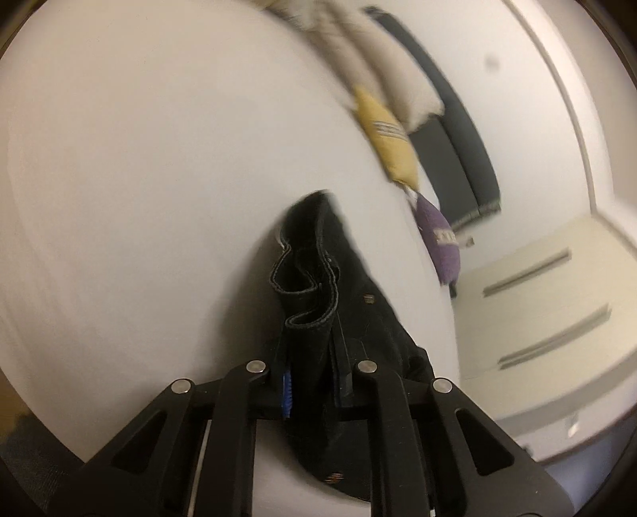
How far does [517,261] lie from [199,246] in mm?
2854

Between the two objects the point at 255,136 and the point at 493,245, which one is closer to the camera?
the point at 255,136

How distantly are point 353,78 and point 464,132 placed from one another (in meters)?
1.02

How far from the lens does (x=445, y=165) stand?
168.7 centimetres

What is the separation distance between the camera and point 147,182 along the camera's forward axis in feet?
0.49

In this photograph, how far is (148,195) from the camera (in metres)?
0.15

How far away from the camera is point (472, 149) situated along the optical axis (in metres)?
1.55

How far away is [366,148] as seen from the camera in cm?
82.9

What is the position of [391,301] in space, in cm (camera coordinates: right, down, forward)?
(14.6, 7.3, 44.5)

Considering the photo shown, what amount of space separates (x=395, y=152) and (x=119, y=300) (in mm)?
960

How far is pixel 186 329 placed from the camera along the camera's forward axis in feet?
0.47

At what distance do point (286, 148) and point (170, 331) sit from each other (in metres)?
0.30

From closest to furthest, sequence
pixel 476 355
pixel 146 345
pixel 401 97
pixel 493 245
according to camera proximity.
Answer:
pixel 146 345 < pixel 401 97 < pixel 476 355 < pixel 493 245

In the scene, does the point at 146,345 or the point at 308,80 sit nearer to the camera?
the point at 146,345

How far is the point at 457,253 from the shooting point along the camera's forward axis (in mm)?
1070

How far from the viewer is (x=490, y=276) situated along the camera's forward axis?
2105 mm

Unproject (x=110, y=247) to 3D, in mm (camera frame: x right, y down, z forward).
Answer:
(-125, -9, 117)
